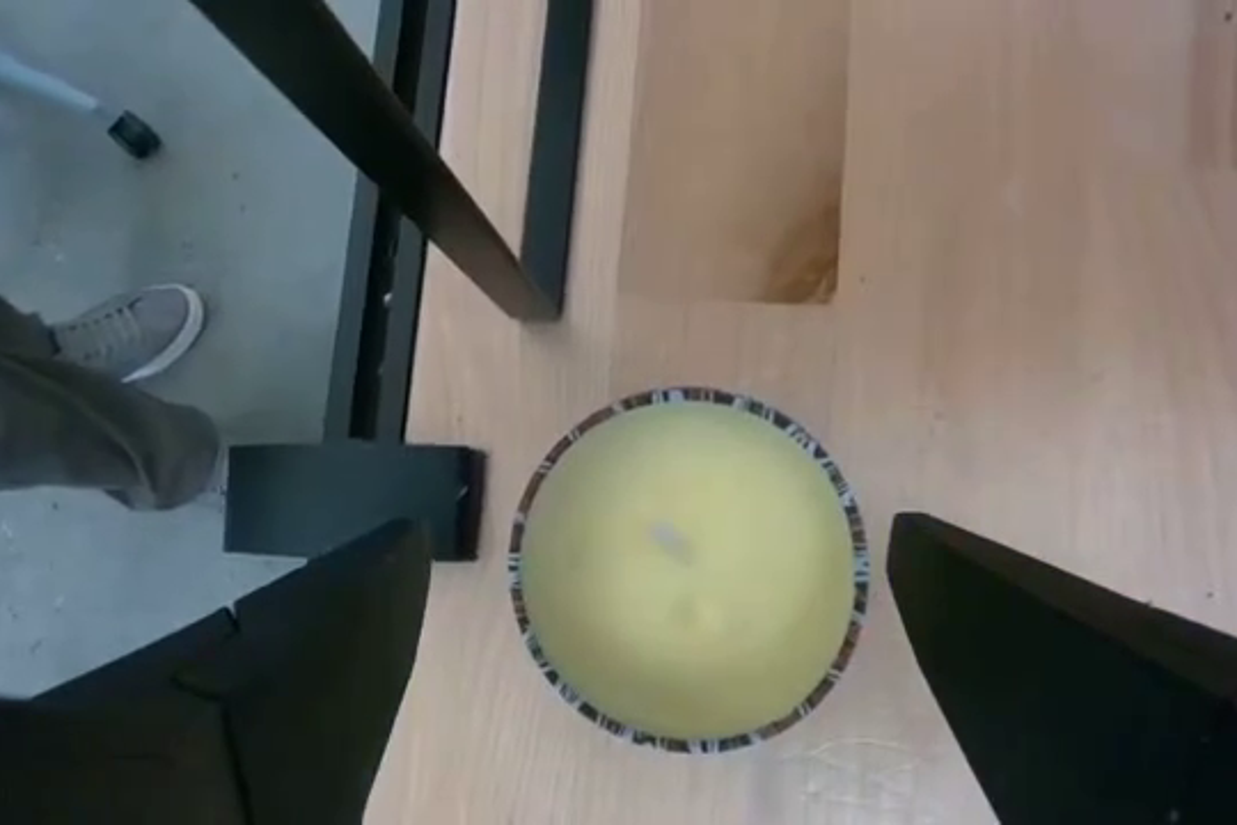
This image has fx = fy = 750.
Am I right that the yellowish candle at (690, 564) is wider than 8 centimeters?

no

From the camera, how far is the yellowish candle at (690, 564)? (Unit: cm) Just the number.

12

